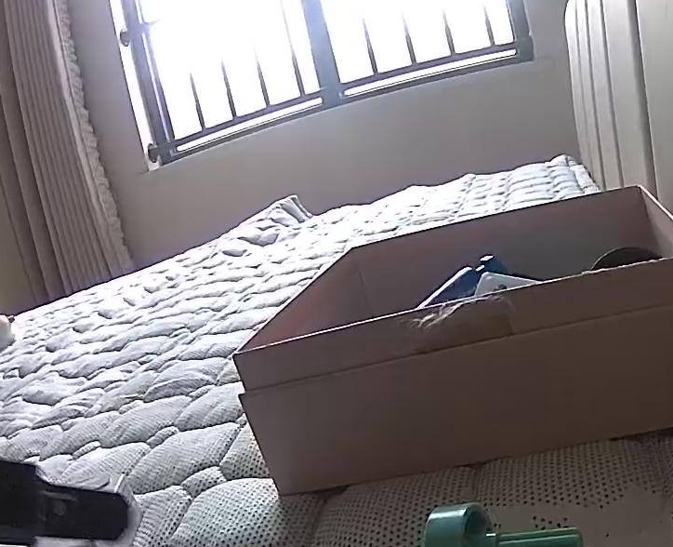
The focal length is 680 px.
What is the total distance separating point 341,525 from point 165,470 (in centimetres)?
14.5

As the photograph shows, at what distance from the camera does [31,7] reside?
2.343 m

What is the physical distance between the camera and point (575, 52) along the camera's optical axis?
0.996 metres

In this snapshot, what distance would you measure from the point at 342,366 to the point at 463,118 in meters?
1.999

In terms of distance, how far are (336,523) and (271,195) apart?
7.096 ft

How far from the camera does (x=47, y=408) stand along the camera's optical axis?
0.615 m

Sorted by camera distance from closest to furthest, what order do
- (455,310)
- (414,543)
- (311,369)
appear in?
(414,543), (455,310), (311,369)

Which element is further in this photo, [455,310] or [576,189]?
[576,189]

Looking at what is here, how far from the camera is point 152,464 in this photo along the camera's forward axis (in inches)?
14.77

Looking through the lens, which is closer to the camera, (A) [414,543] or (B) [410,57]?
(A) [414,543]

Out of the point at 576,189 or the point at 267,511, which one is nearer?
the point at 267,511

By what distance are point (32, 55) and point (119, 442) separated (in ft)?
7.862

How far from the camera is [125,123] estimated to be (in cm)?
245.6

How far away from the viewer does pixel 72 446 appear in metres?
0.466

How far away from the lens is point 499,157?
2153mm

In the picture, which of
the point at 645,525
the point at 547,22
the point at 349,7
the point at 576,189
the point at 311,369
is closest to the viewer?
the point at 645,525

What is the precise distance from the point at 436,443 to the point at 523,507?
54 mm

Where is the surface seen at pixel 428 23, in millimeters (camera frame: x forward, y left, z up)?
(2177, -260, 828)

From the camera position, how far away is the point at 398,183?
88.82 inches

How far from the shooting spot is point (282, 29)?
2314mm

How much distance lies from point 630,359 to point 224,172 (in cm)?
225.6

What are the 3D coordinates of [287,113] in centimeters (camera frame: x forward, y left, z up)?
(233.9, 18.2, 54.8)

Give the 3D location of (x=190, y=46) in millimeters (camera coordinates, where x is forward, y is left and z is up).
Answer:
(2414, 561, 833)
